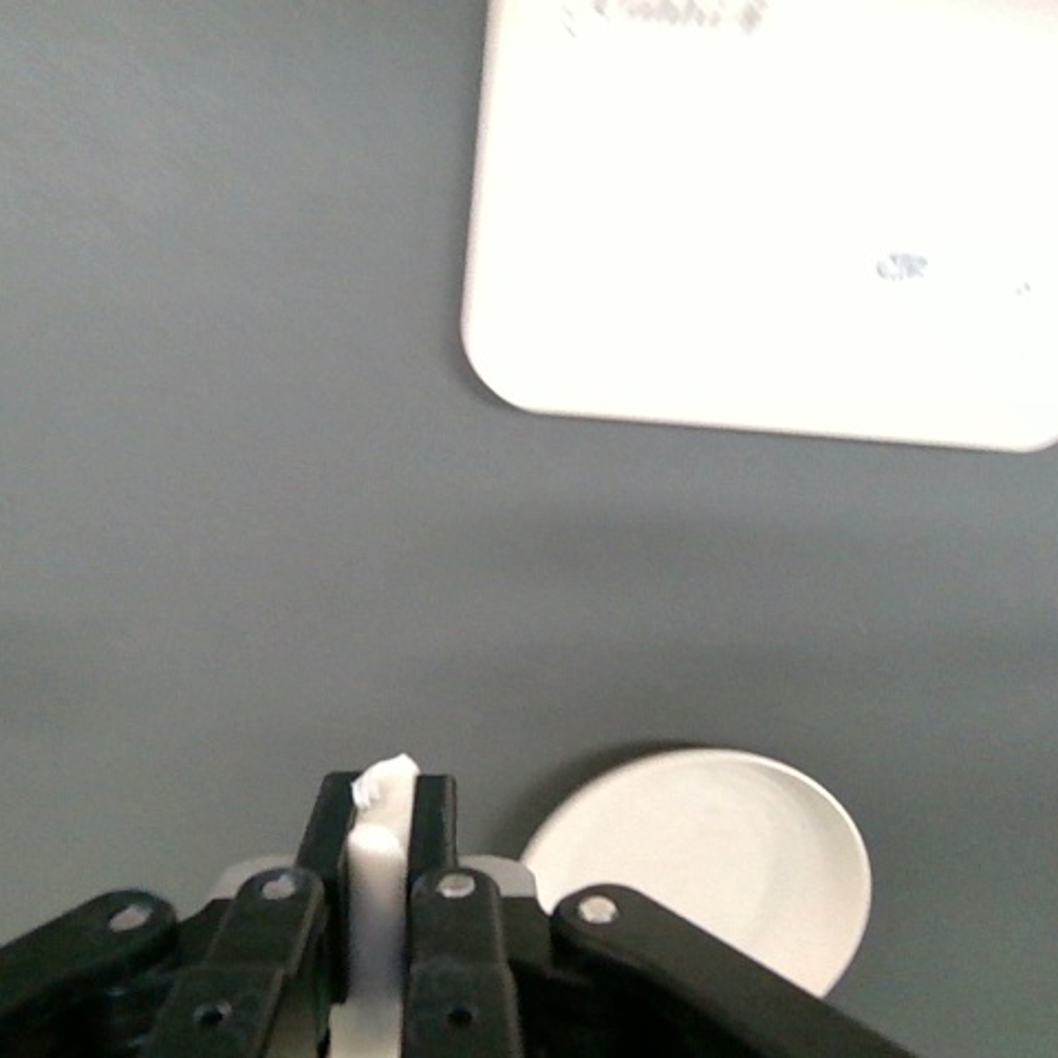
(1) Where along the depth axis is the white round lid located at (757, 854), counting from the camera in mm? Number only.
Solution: 473
